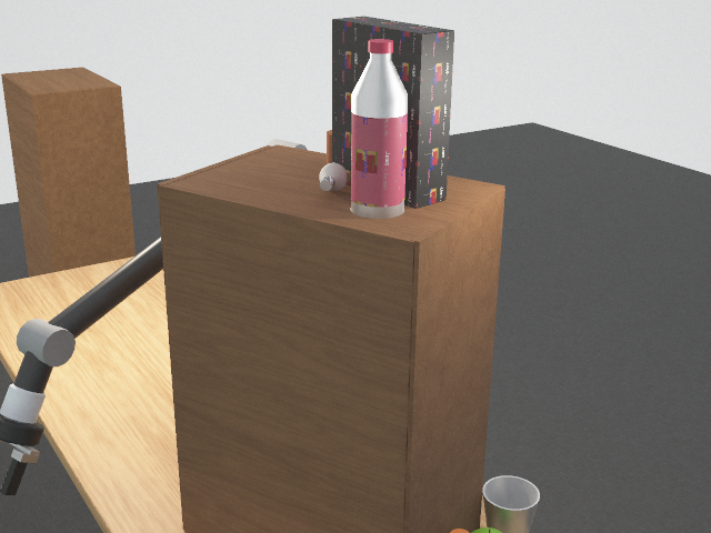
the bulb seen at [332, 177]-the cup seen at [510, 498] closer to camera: the bulb
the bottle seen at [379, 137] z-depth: 1.09 m
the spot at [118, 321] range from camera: 2.18 m
